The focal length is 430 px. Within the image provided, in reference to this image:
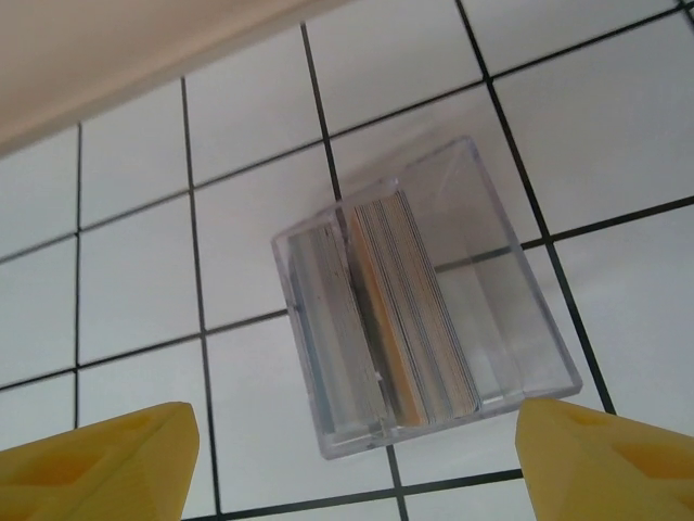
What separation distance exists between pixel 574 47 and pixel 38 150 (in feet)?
1.312

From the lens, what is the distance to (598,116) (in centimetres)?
21.8

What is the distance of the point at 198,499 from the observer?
0.233 m

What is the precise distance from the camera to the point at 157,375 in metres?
0.262

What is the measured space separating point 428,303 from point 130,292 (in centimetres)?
21.4

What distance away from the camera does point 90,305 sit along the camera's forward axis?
0.961 feet

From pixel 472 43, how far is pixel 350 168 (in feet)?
0.336

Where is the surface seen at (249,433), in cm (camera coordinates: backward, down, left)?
(-23.3, 9.2, 5.3)

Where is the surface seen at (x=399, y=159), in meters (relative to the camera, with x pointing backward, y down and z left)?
(-0.247, -0.061, -0.031)

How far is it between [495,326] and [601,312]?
0.155 ft

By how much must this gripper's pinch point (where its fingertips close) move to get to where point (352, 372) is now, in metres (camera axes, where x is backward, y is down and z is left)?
(-0.072, 0.007, 0.000)

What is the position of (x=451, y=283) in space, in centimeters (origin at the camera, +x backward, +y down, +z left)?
(-22.0, 1.0, -5.4)

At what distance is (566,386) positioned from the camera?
192mm

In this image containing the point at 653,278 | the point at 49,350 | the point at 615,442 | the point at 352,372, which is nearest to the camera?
the point at 615,442

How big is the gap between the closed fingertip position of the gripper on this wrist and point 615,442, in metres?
0.048

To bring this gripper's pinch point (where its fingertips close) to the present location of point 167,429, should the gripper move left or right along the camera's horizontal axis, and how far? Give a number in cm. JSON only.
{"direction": "left", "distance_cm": 3.6}

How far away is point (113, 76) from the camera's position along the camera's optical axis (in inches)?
13.17

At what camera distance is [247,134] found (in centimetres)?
28.7

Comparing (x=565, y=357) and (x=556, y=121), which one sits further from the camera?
(x=556, y=121)

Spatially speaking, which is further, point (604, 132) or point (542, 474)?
point (604, 132)

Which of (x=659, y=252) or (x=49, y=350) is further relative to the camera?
(x=49, y=350)

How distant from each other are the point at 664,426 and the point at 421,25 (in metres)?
0.249

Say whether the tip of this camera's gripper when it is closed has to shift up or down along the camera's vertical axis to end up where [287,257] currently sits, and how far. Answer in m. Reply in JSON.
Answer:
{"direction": "up", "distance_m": 0.038}

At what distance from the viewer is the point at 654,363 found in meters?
0.184

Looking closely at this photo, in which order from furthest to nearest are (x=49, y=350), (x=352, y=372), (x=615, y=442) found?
(x=49, y=350), (x=352, y=372), (x=615, y=442)

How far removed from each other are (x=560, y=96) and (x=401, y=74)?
0.299 ft

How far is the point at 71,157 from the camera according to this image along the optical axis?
1.108 feet
